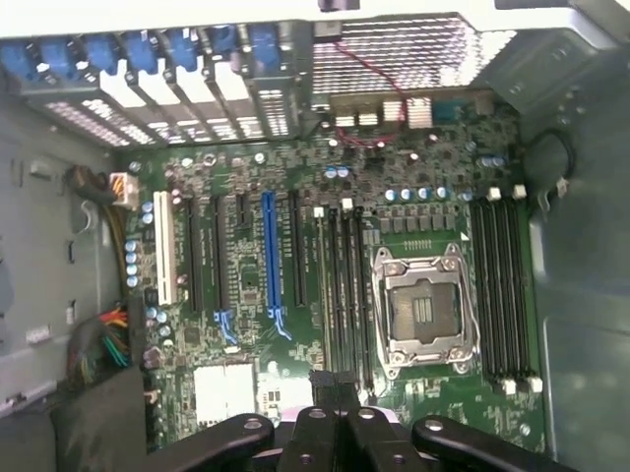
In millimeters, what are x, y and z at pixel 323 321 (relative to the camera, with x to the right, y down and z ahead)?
(7, 63, 303)

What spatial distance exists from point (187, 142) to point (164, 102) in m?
0.07

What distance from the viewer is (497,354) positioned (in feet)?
0.99

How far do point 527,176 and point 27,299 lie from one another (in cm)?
35.1

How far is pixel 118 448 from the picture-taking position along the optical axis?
239 millimetres

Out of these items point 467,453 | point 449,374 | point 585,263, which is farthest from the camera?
point 449,374

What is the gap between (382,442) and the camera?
0.278 ft

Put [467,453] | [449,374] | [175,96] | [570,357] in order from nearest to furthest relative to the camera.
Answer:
[467,453] < [175,96] < [570,357] < [449,374]

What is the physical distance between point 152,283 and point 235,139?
13.1 centimetres

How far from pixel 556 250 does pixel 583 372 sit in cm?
8.5

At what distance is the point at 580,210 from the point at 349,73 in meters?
0.18

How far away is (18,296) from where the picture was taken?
0.662ft

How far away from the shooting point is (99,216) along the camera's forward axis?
0.28 m

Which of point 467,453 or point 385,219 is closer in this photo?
point 467,453

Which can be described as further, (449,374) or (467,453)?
(449,374)

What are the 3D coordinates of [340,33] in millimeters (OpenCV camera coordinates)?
(12, -96, 179)

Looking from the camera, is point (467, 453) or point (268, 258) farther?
point (268, 258)

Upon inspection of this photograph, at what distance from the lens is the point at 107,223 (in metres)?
0.29

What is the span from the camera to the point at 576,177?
254mm

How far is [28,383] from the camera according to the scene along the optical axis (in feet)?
0.67

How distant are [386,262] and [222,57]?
0.18 m

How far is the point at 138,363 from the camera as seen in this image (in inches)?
11.18

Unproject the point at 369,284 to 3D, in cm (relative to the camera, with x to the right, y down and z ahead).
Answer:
(4.4, 3.5, 30.5)
